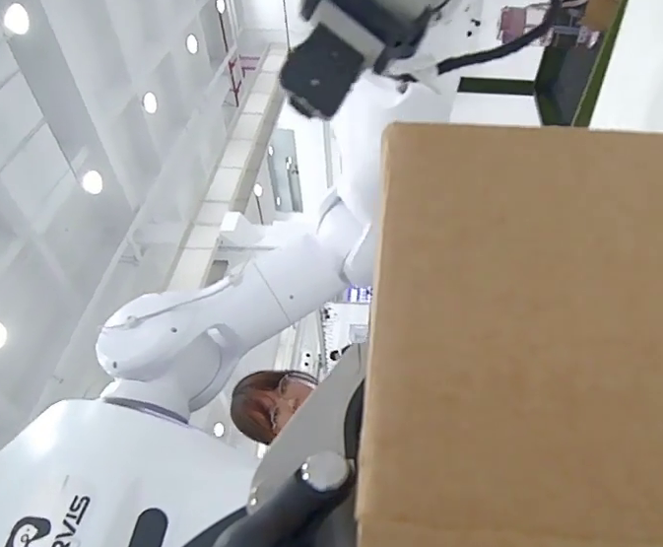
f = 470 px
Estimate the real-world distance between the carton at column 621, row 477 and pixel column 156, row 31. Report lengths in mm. 7063 millimetres
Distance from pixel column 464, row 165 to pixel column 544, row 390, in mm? 48 millimetres
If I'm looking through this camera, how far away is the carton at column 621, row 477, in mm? 50 millimetres
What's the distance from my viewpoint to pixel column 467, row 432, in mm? 58 millimetres
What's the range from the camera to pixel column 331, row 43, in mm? 168 millimetres
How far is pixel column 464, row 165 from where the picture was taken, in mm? 90 millimetres
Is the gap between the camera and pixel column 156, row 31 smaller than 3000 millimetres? no
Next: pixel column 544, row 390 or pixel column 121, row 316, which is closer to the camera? pixel column 544, row 390
